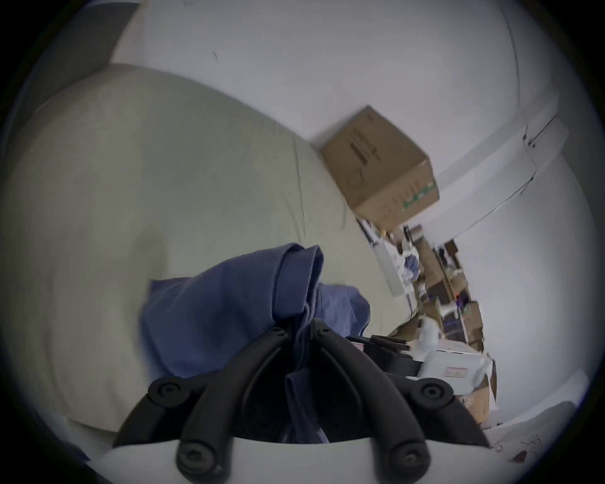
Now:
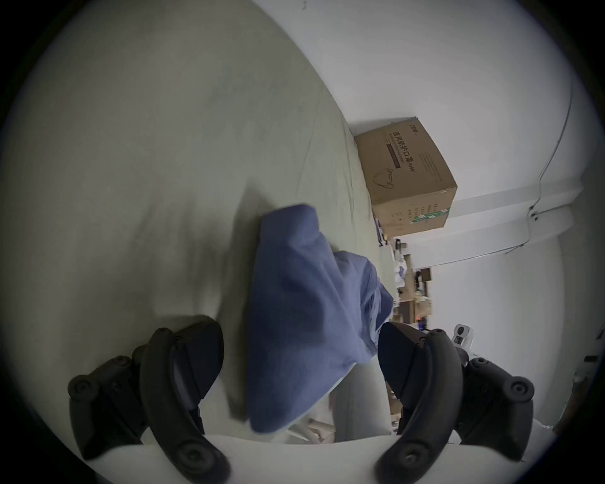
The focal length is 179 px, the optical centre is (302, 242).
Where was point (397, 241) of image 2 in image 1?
[405, 229]
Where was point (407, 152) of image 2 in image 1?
[370, 144]
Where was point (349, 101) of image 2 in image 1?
[298, 120]
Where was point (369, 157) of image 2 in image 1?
[337, 164]
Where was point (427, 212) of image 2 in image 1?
[412, 193]
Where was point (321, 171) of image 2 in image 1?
[245, 225]
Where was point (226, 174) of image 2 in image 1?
[153, 277]
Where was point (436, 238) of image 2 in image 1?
[447, 208]
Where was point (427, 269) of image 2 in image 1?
[451, 242]
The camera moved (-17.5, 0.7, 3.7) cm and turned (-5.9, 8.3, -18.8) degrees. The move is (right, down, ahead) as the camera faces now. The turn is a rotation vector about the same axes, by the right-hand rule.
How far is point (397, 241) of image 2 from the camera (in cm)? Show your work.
In image 1: (405, 229)
Lens distortion: too large to triangulate
Depth: about 167.2 cm
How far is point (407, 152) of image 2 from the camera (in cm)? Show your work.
In image 1: (370, 144)
Lens distortion: too large to triangulate
Depth: about 84.4 cm
